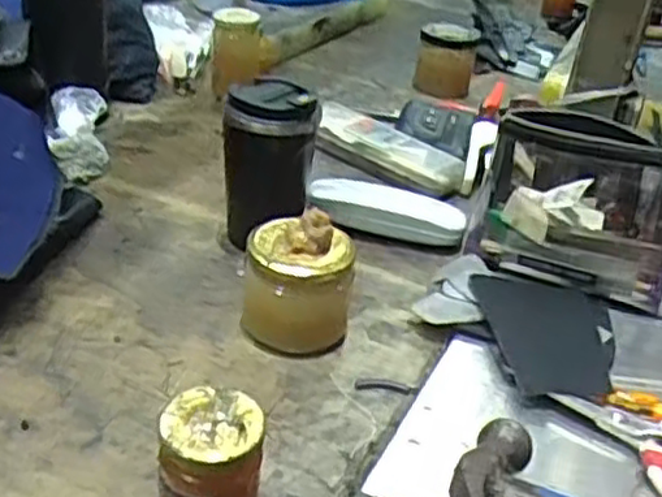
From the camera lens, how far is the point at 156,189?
84.8 cm

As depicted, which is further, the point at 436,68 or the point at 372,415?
the point at 436,68

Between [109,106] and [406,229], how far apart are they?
0.419m

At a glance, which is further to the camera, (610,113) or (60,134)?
(60,134)

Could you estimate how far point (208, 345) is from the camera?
0.654m

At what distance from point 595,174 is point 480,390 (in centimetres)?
23.4

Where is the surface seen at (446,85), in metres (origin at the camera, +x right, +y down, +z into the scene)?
(0.164, -0.232, 1.184)

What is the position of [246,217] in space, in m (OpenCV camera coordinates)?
(-0.078, -0.028, 0.767)

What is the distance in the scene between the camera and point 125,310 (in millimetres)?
675

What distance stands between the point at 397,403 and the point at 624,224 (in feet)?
0.966

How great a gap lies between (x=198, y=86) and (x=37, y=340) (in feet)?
1.845

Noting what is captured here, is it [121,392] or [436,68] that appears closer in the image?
[121,392]

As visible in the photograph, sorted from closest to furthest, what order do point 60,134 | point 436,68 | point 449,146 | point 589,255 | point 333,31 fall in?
1. point 589,255
2. point 60,134
3. point 449,146
4. point 436,68
5. point 333,31

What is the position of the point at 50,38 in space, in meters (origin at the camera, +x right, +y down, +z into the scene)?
(-0.313, -0.234, 0.935)

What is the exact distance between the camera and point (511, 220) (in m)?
0.757

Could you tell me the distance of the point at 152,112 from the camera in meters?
1.032

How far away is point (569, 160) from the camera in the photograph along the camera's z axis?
713 mm

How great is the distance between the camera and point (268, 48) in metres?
1.159

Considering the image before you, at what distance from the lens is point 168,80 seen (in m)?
1.118

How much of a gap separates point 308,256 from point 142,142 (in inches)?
15.97

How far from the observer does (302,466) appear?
0.557 meters

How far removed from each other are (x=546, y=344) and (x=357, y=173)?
0.352 metres

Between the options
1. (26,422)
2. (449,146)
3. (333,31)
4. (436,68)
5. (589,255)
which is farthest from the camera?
(333,31)
